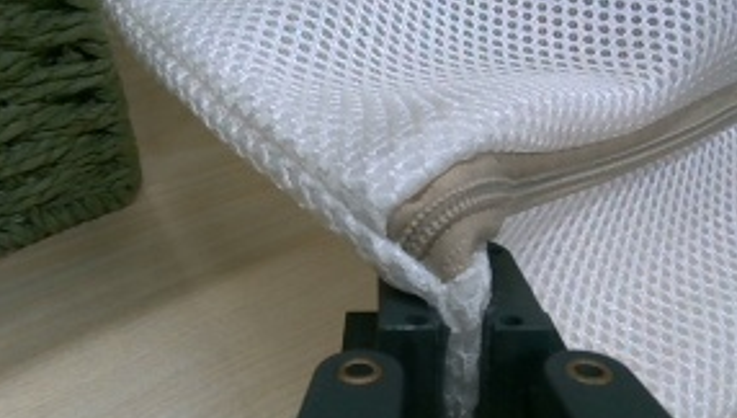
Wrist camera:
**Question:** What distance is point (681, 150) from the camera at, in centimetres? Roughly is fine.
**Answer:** Close to 17 centimetres.

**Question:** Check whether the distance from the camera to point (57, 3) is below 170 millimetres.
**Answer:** yes

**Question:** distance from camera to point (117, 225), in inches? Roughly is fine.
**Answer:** 7 inches or so.

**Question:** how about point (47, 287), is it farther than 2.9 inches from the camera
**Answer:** yes

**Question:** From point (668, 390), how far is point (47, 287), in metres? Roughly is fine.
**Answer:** It's about 0.16 metres.

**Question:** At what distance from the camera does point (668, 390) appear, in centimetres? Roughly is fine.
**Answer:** About 13 centimetres.

